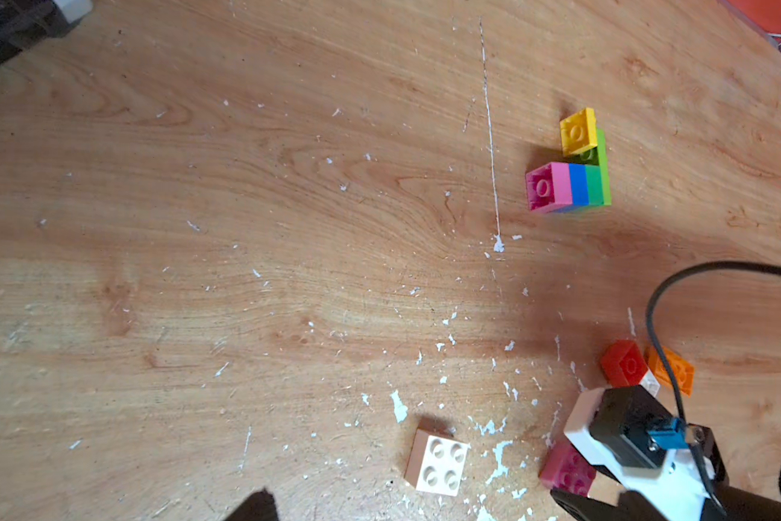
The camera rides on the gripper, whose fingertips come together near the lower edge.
i need the depth for the dark pink brick at 569,471
Answer in inches.

13.0

From the fingertips, how far forward (along the gripper axis) is the white brick at 437,463 in inches?

5.5

Must the end effector translate rightward to align with the red brick at 624,363? Write 1 for yes and 0 for no.

1

